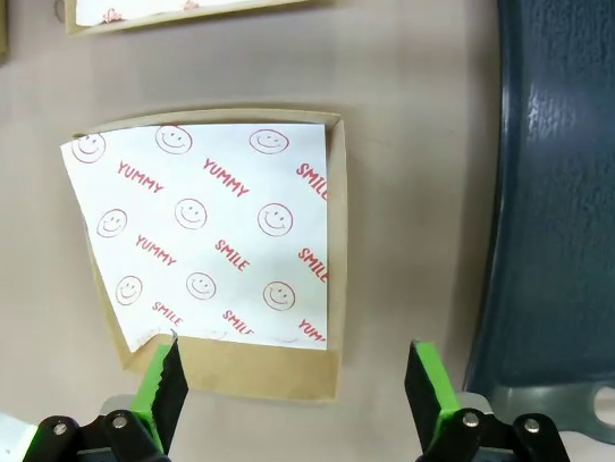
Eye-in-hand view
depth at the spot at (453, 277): 8.0 inches.
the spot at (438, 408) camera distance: 3.8 inches.
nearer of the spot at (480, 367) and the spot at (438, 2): The spot at (438, 2).
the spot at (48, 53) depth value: 7.6 inches.
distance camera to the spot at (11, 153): 8.6 inches.
